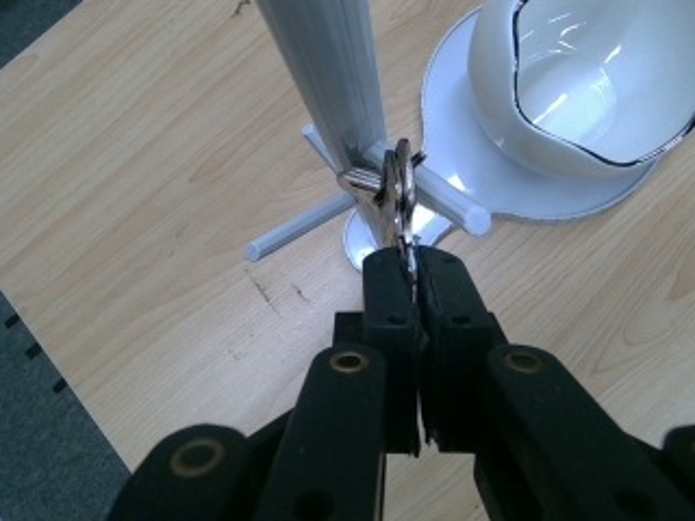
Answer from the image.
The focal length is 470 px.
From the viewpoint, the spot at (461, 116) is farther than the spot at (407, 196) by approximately 9in.
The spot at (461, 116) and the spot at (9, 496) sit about 46in from each other.
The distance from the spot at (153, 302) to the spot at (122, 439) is 4in.
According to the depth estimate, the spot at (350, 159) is 5in from the camera.
